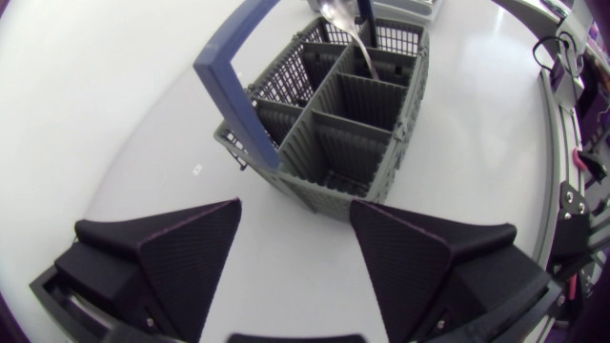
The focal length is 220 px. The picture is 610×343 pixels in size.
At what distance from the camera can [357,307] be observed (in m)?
0.177

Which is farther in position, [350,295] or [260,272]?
[260,272]

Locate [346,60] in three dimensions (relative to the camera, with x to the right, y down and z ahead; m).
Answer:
(0.052, -0.098, 0.204)

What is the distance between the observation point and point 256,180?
295 millimetres

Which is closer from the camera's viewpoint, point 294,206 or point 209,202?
point 294,206

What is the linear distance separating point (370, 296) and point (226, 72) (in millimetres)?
231

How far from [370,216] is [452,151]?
0.222m

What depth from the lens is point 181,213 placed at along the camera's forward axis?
6.7cm

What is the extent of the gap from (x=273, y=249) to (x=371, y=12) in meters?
0.309

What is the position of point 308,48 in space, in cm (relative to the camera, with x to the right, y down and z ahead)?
(1.5, -13.3, 24.4)

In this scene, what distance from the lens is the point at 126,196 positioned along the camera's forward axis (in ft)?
1.285

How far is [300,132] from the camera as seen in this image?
0.179 meters

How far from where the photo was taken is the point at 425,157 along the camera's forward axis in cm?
23.2

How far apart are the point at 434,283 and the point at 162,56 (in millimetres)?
720

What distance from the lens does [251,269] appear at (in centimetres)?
23.3

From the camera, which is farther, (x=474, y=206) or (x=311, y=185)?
(x=474, y=206)

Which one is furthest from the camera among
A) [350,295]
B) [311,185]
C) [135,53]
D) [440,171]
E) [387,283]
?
[135,53]

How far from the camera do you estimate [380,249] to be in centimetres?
7.1

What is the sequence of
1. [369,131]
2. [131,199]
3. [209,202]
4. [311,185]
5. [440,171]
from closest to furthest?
[311,185], [369,131], [440,171], [209,202], [131,199]

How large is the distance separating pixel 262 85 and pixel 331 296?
0.775 feet

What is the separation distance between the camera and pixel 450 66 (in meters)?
0.284

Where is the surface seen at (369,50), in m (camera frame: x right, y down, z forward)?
(0.080, -0.114, 0.207)

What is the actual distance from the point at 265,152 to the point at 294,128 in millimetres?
45
